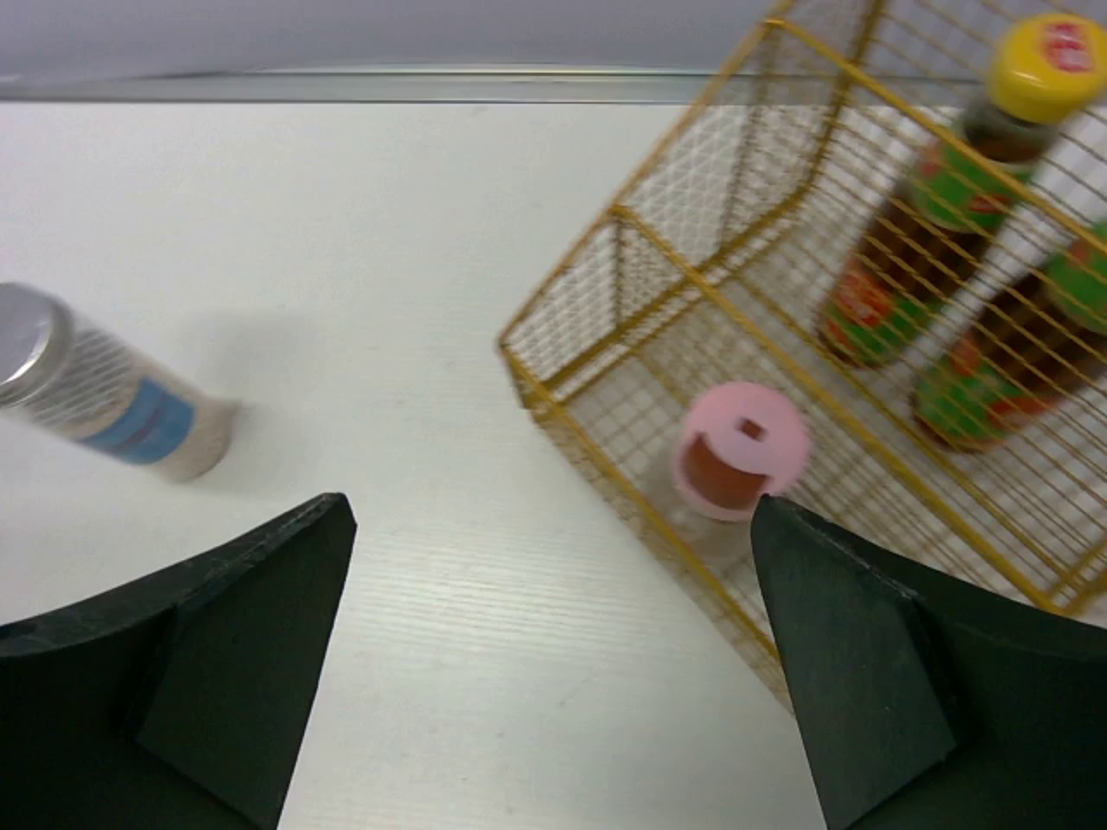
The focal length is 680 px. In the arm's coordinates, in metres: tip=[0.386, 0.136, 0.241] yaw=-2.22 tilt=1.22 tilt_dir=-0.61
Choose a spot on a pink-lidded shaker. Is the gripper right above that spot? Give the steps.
Pink-lidded shaker: at (742, 453)
Going straight down, the gripper lands at: (598, 608)
Error right in the picture ≈ 0.060 m
Error up in the picture ≈ 0.040 m
Picture right, in the arm's axes = (cos(yaw), sin(yaw)) = (cos(-2.22), sin(-2.22)) = (-0.605, -0.797)
Picture up, in the arm's axes = (-sin(yaw), cos(yaw)) = (0.797, -0.605)
Move = error right × picture right + error up × picture up = 0.060 × (-0.605, -0.797) + 0.040 × (0.797, -0.605) = (-0.004, -0.072) m
New position = tip + move = (0.386, 0.136) + (-0.004, -0.072) = (0.382, 0.064) m
Length of the move = √((-0.004)² + (-0.072)²) = 0.072 m
Lined up (within 0.02 m)? 0.072 ≥ 0.02, so no
